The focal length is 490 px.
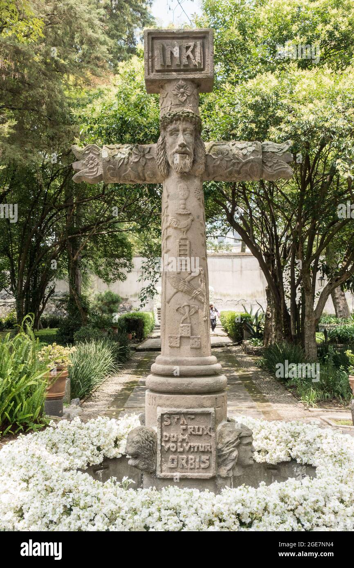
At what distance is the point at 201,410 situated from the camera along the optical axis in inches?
145

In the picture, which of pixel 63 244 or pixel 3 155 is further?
pixel 63 244

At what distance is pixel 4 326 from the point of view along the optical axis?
2425 cm

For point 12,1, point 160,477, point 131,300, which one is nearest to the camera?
point 160,477

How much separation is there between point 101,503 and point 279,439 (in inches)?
66.3

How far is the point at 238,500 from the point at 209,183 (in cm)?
722

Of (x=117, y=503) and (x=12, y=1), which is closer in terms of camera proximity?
(x=117, y=503)

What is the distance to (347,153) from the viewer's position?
27.5 feet

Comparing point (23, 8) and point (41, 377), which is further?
point (23, 8)

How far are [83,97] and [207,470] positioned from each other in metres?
11.7

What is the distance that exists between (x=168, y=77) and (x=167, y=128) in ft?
1.47

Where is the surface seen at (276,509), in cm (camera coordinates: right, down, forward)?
(62, 141, 306)

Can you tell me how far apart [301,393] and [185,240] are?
604 cm

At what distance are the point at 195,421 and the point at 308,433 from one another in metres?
1.09

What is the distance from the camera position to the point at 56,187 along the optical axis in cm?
1580

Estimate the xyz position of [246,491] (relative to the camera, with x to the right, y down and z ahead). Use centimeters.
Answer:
(45, 136, 320)

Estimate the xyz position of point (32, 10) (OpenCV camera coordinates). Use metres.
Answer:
(-2.95, -5.57, 9.99)

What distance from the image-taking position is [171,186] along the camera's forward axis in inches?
159

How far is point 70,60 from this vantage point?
1170 centimetres

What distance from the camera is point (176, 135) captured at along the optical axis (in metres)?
3.99

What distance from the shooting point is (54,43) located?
11.3 metres

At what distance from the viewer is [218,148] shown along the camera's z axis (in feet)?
13.8

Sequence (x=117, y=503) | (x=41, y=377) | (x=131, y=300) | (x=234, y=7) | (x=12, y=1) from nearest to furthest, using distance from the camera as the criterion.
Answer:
(x=117, y=503), (x=41, y=377), (x=12, y=1), (x=234, y=7), (x=131, y=300)
